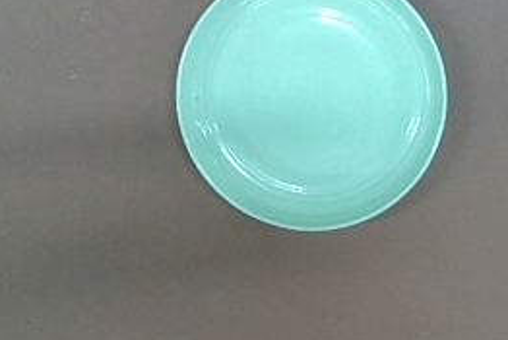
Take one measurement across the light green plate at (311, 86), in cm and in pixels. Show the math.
True size: about 19.7 cm
Opposite edges: (177, 96), (444, 96)
Size in pixels = 444 - 177 = 267 px
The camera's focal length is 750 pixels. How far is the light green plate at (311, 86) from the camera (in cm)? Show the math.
Depth = focal length * true size / size in pixels = 750 * 19.7 / 267 = 55.3 cm
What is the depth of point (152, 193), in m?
0.587
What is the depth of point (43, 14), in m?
0.568
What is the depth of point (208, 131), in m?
0.566
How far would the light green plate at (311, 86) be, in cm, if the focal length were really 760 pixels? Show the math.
Depth = focal length * true size / size in pixels = 760 * 19.7 / 267 = 56.1 cm
